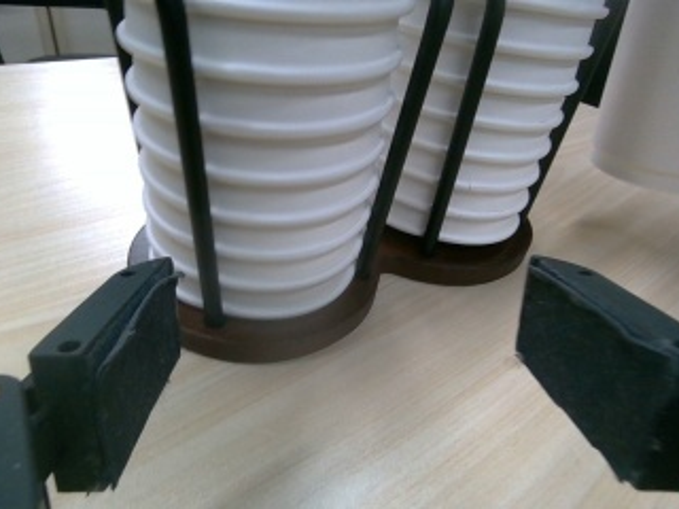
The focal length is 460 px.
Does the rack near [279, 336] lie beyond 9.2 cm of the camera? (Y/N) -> Y
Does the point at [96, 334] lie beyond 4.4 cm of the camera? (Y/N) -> Y
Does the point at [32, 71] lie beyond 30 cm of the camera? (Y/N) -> Y
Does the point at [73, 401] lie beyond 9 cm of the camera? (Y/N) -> N
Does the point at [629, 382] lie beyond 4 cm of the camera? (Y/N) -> Y
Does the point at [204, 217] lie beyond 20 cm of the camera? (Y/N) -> N
